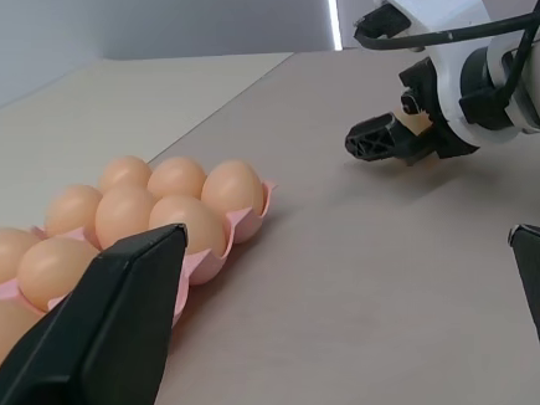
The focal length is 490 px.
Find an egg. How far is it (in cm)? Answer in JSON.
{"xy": [173, 209], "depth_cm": 26.5}
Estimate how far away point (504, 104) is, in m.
0.250
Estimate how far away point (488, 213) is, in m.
0.303
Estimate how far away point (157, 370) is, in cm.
8.3
